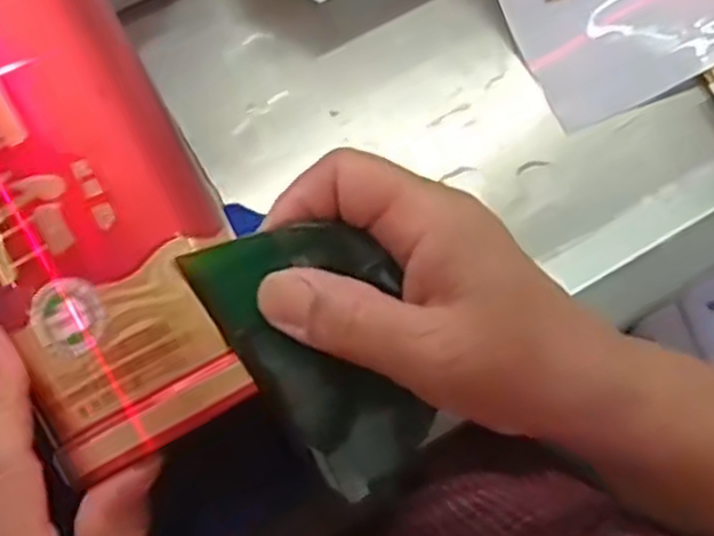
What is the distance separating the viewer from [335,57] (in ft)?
1.398

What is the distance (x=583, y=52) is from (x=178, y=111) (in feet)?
0.632

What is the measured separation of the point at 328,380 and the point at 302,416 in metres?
0.014

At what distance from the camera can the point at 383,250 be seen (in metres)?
0.278

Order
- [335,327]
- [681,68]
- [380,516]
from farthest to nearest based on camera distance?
[681,68]
[380,516]
[335,327]

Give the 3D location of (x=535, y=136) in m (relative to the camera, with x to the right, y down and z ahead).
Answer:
(0.084, -0.062, 0.412)

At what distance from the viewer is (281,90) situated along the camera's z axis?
420 millimetres

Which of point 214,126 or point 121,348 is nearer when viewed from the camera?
point 121,348

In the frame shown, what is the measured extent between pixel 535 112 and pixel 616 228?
0.219 feet

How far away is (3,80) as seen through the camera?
0.860 ft

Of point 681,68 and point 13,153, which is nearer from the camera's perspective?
point 13,153

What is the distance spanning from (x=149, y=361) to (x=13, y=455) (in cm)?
5.0

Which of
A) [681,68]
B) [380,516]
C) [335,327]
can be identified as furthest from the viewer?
[681,68]

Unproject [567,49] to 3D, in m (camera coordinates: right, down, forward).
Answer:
(0.099, -0.103, 0.414)

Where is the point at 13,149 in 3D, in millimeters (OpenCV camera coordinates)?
(-104, -36, 261)

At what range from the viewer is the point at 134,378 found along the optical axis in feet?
0.848

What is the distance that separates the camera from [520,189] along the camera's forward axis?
0.405 m

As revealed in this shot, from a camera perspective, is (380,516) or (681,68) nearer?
(380,516)

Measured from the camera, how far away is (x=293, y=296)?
0.263 m

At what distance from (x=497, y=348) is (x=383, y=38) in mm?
219

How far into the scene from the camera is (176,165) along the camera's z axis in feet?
0.978

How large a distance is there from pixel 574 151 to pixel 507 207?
1.66 inches

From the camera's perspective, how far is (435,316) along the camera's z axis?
0.843 ft
